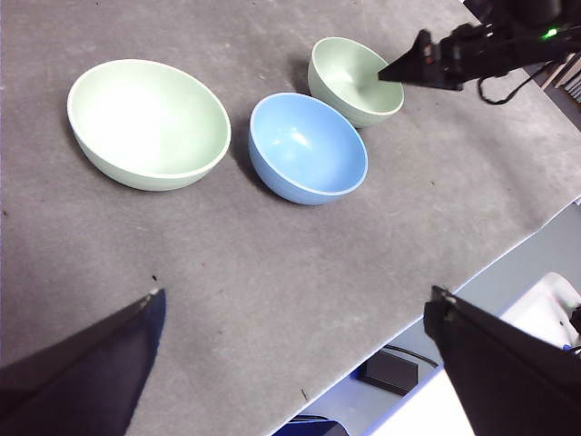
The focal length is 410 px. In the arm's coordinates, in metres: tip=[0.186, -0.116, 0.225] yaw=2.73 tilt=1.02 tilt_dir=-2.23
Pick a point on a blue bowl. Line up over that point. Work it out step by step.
Blue bowl: at (307, 152)
Going straight down, the gripper lands at: (184, 420)
Offset right in the image: about 0.097 m
Offset up in the image: about 0.295 m
Image right, in the arm's axes = (cos(yaw), sin(yaw)) = (cos(2.73), sin(2.73)) = (-0.916, 0.400)
Image up, in the arm's axes = (-sin(yaw), cos(yaw)) = (-0.400, -0.916)
Move = offset right * image right + offset up * image up = 0.097 * (-0.916, 0.400) + 0.295 * (-0.400, -0.916) = (-0.207, -0.231) m
Goal = tip + move = (0.186, -0.116) + (-0.207, -0.231) = (-0.021, -0.347) m
Length of the move = sqrt((-0.207)^2 + (-0.231)^2) = 0.310 m
Already lined up (within 0.02 m)? 0.310 >= 0.02, so no
